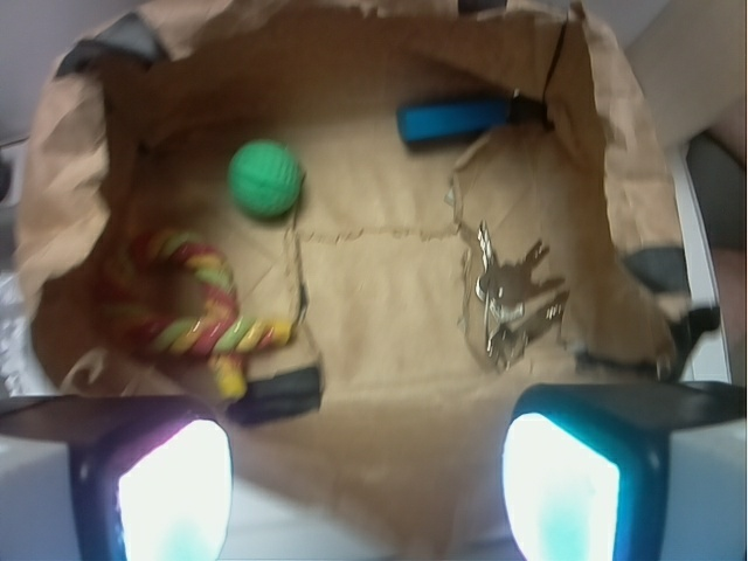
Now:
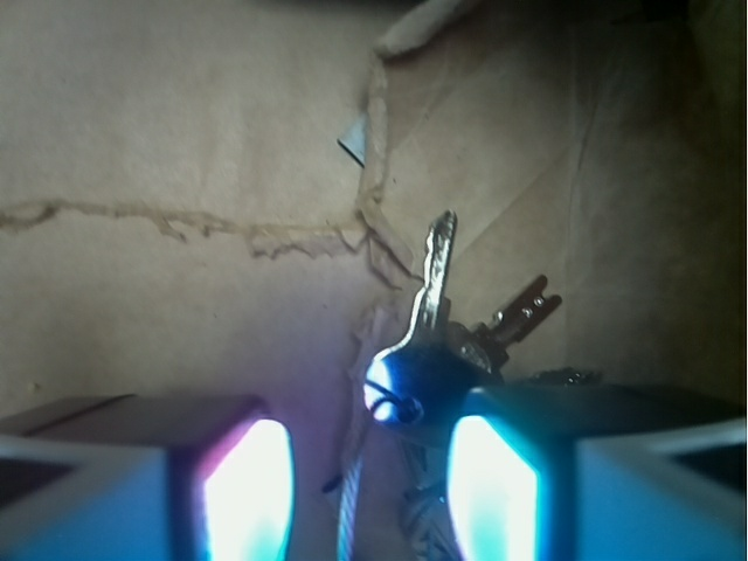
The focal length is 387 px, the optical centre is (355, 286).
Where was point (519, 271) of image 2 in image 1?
[520, 233]
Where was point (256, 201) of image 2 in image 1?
[420, 222]
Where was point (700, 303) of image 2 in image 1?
[592, 229]
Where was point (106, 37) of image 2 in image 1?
[367, 178]
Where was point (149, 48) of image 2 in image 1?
[380, 179]
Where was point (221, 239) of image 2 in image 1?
[411, 236]
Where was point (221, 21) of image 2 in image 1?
[401, 167]
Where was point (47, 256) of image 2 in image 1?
[360, 246]
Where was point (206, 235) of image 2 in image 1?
[406, 235]
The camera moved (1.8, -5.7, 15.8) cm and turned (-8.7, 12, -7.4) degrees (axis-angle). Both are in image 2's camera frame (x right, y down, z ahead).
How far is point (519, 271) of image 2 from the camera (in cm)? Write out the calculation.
Match in image 1: (520, 233)
Lens distortion: small
With the camera's turn undone = (520, 233) rotated by (8.7, -12, 7.4) degrees = (443, 193)
Parallax in y = 193 − 271 = -78 px
Pixels from centre = 193 − 286 = -93 px
Depth = (focal length × move down − pixels from centre × move ahead) / parallax = (387 × (-5.7) − (-93) × 15.8) / (-78) = (-2205.9 − (-1469.4)) / (-78) = -736.5 / (-78) = 9.4 cm
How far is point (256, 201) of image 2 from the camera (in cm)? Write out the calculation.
Match in image 1: (420, 222)
Lens distortion: small
With the camera's turn undone = (420, 222) rotated by (8.7, -12, 7.4) degrees = (351, 165)
Parallax in x = 351 − 256 = 95 px
Pixels from centre = 351 − 355 = -4 px
Depth = (focal length × move right − pixels from centre × move ahead) / parallax = (387 × 1.8 − (-4) × 15.8) / 95 = (696.6 − (-63.2)) / 95 = 759.8 / 95 = 8.0 cm
